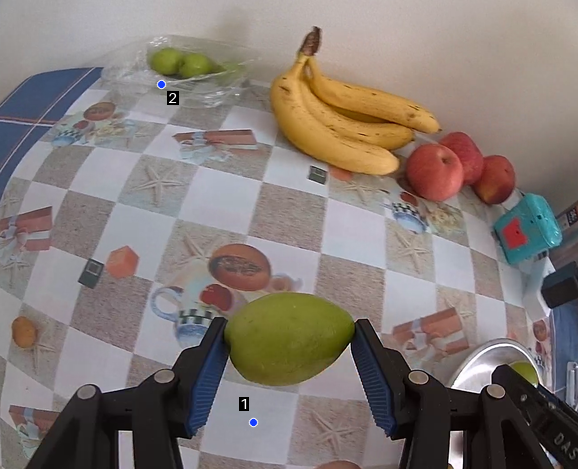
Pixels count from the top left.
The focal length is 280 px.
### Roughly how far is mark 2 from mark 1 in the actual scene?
33.2cm

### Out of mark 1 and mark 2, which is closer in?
mark 1

